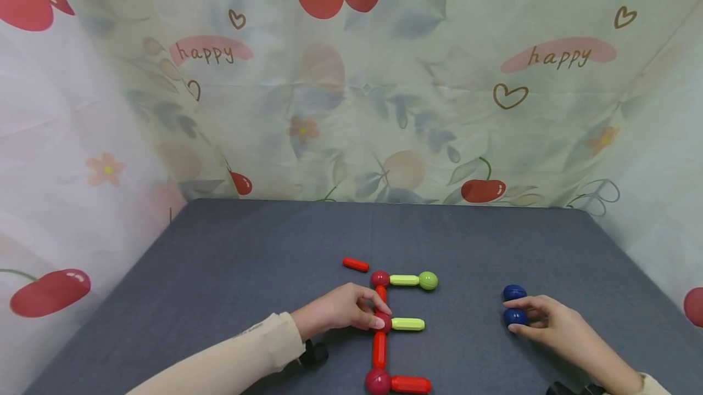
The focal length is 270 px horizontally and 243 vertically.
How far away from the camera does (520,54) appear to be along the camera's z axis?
442mm

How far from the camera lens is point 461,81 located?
49.9 centimetres

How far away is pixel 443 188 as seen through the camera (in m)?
0.662

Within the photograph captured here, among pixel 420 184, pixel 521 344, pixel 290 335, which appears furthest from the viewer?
pixel 420 184

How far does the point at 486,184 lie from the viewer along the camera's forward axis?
2.105ft

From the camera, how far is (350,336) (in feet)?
1.443

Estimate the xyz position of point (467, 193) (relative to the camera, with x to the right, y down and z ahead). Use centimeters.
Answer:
(28.5, -1.1, 66.5)

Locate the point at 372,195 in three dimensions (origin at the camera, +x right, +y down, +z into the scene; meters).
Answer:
(0.058, -0.007, 0.719)

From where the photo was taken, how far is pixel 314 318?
350 mm

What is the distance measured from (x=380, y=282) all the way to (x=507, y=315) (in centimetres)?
20.8

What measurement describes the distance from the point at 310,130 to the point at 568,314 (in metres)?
0.568

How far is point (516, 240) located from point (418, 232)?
21.1cm

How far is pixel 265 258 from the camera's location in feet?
1.840

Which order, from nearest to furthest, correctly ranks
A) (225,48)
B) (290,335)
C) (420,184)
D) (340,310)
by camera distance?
(290,335)
(340,310)
(225,48)
(420,184)

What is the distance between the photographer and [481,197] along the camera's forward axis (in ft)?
2.205

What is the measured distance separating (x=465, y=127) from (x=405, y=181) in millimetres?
194

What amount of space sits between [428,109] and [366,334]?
0.480m

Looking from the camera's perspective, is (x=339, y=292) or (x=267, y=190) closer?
(x=339, y=292)

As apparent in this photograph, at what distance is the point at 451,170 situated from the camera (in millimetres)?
624

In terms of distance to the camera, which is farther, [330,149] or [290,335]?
[330,149]

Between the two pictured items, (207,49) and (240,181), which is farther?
(240,181)

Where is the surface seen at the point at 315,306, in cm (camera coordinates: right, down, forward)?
(-4.7, 16.2, 36.6)

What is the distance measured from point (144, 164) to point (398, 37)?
574mm
